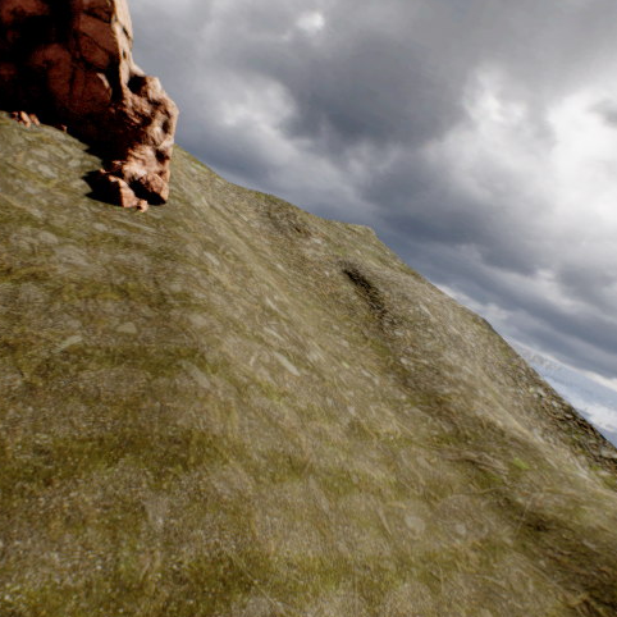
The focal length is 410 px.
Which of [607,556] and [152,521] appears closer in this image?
[152,521]

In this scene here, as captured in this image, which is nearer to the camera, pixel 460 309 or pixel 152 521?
pixel 152 521

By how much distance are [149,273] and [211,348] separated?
14.2 ft

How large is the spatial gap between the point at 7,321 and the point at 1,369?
1753 mm

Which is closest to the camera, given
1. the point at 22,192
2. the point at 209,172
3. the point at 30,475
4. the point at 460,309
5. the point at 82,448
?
the point at 30,475

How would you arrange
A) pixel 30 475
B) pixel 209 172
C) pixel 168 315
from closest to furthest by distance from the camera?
pixel 30 475
pixel 168 315
pixel 209 172

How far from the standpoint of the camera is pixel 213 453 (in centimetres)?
1218

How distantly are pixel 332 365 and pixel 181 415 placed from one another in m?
12.1

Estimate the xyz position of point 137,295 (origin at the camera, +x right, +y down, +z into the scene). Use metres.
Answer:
(-6.29, -0.56, 15.54)

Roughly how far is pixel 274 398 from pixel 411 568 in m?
7.27

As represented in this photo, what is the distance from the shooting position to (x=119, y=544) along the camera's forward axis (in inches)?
377

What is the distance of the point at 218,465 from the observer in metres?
12.0

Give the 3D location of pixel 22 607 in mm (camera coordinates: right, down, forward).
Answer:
(-5132, 5346, 8178)

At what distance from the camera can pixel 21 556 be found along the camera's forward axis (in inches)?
342

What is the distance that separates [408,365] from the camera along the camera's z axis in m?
29.4

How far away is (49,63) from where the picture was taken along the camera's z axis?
20055 mm

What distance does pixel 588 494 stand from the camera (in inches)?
849

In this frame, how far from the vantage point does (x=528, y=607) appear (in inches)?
592

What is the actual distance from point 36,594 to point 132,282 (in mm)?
10002

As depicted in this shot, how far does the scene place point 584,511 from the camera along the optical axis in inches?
784

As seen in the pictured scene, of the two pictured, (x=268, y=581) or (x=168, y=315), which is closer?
(x=268, y=581)

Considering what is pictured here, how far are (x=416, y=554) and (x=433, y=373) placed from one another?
52.2 ft

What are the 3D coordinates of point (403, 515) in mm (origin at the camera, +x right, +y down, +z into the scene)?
(3752, 7945, 16463)
